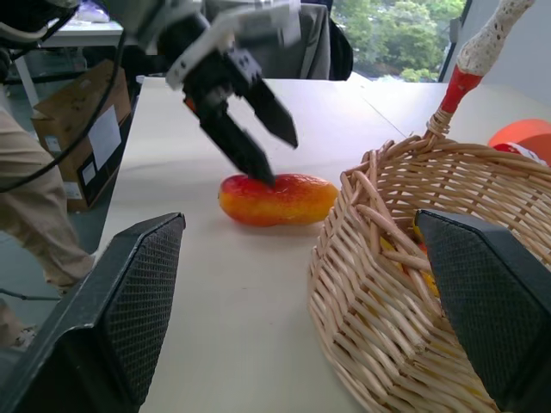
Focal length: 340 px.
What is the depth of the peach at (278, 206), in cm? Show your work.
True size ≈ 4.2 cm
Opposite edges: (277, 176), (279, 224)
Size in the image = √((279 - 277)² + (224 - 176)²) = 48 px
Depth = focal length × true size / size in the image = 340 × 4.2 / 48 = 29.8 cm
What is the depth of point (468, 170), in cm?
26.4
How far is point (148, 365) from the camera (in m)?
0.071
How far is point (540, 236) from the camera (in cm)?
25.6
